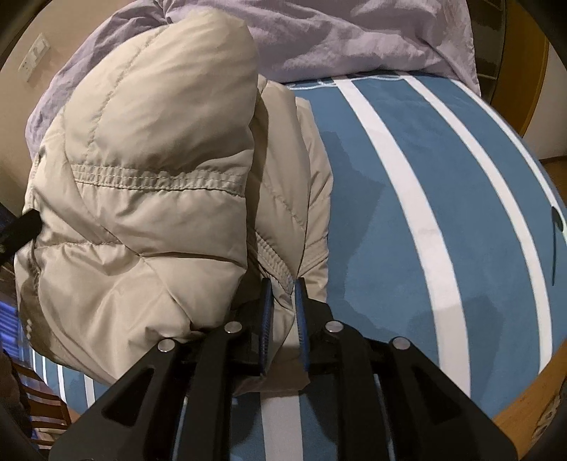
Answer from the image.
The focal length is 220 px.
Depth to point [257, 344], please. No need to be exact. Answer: 0.07 metres
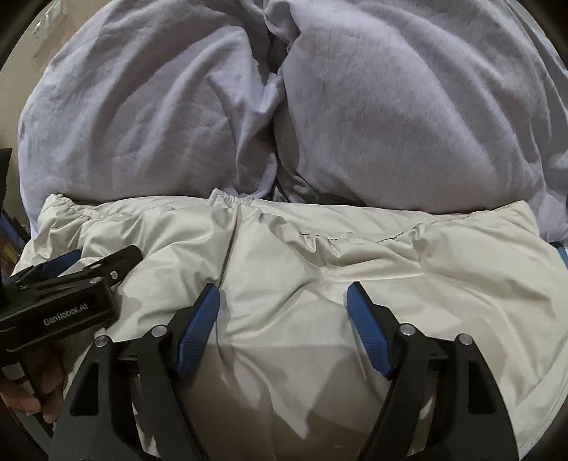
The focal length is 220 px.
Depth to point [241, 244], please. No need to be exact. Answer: 0.12 metres
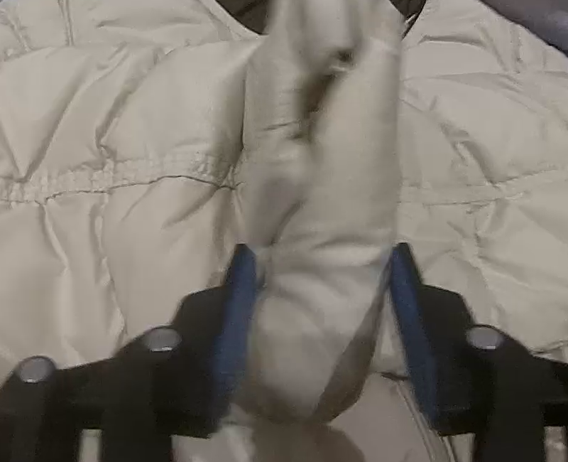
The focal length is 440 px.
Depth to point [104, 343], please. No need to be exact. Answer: 0.14 metres
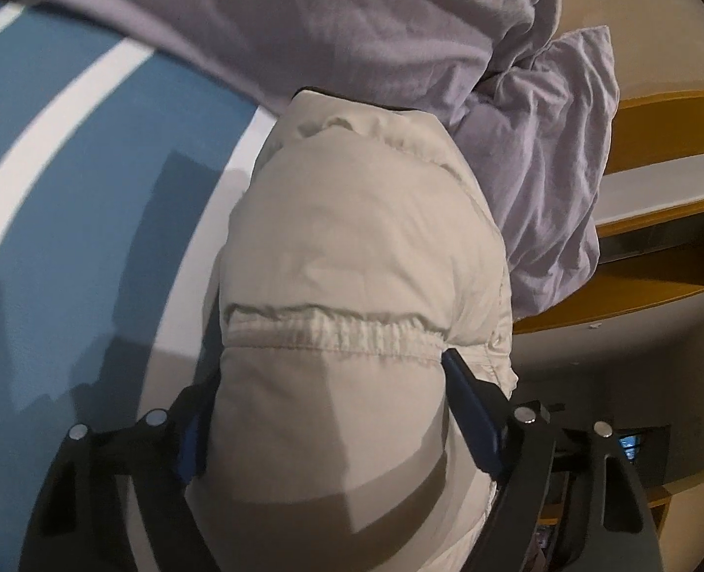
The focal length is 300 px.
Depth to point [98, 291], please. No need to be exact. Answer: 0.11 metres
